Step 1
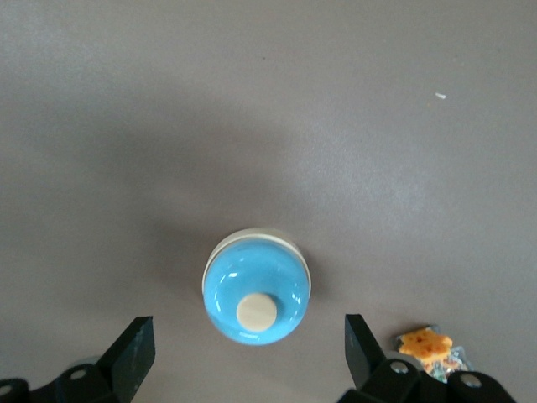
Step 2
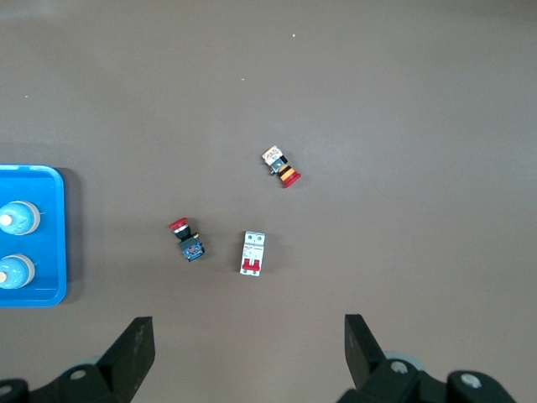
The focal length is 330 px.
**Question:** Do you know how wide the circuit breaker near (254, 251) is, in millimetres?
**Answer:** 37

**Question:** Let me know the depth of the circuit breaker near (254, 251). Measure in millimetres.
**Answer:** 571

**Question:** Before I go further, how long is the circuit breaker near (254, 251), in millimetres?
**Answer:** 79

